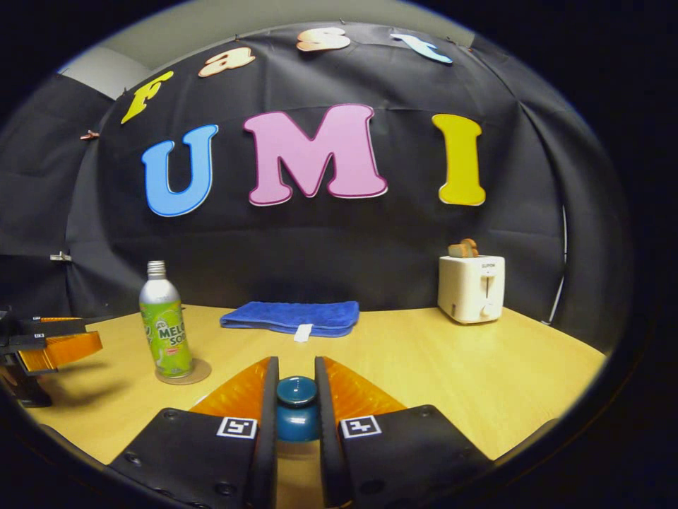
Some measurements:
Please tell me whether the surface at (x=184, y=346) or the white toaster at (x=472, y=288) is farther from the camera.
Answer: Comparing the white toaster at (x=472, y=288) and the surface at (x=184, y=346), the more distant object is the white toaster at (x=472, y=288).
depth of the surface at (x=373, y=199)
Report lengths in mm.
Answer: Seen from the camera, the surface at (x=373, y=199) lies at a depth of 595 mm.
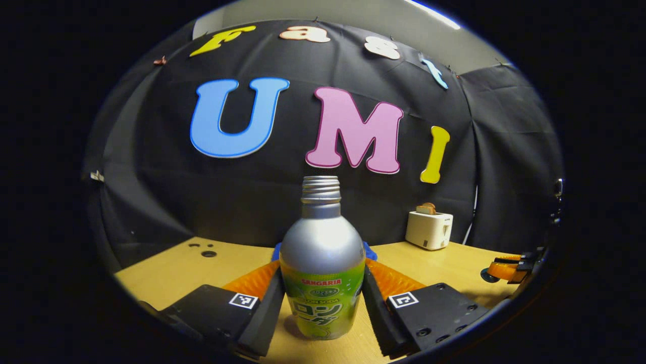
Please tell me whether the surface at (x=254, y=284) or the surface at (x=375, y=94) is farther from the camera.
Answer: Comparing the surface at (x=375, y=94) and the surface at (x=254, y=284), the more distant object is the surface at (x=375, y=94).
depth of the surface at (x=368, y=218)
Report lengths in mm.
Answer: Seen from the camera, the surface at (x=368, y=218) lies at a depth of 573 mm.
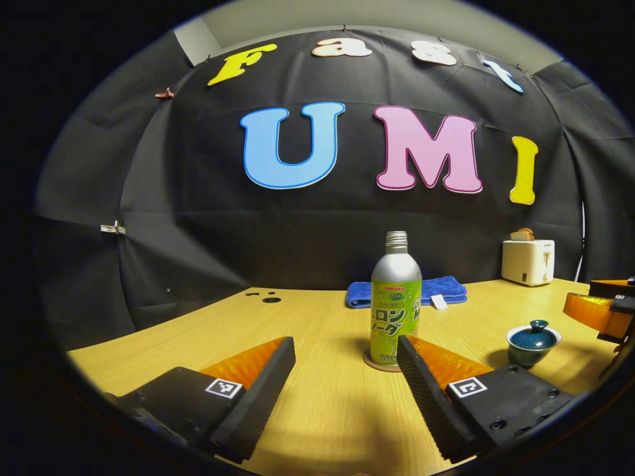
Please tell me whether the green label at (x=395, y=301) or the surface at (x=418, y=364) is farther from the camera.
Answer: Comparing the surface at (x=418, y=364) and the green label at (x=395, y=301), the more distant object is the green label at (x=395, y=301).
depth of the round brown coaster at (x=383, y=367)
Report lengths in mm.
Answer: Seen from the camera, the round brown coaster at (x=383, y=367) lies at a depth of 223 mm.
